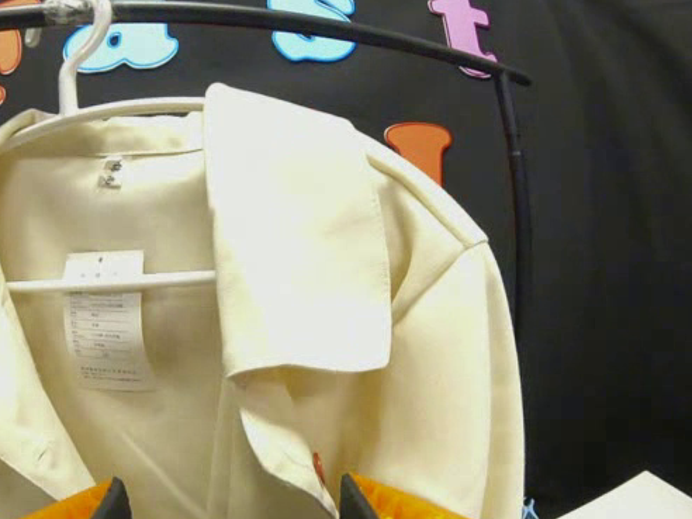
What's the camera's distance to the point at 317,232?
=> 16.0 centimetres
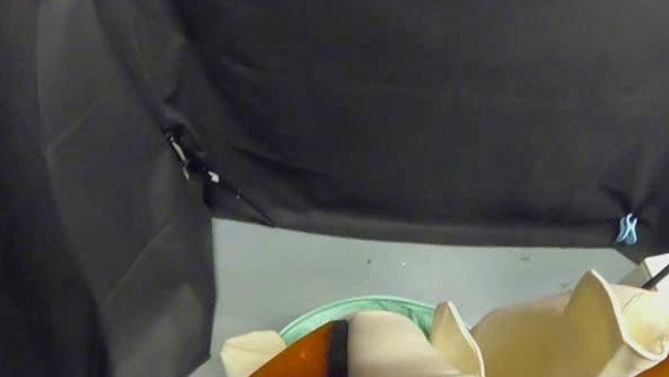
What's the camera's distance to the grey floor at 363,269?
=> 124.4 centimetres
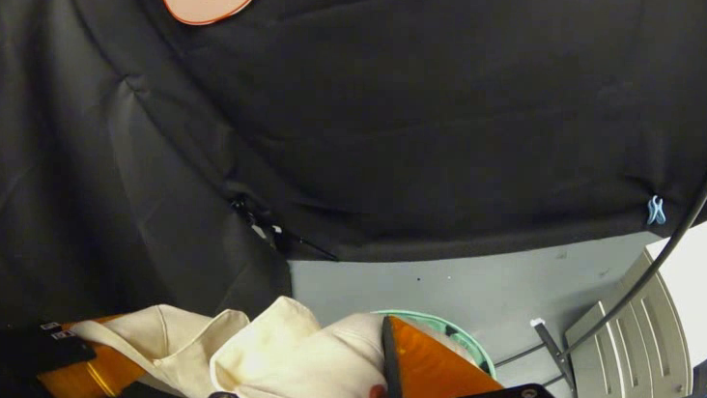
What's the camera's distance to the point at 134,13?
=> 56.4 centimetres
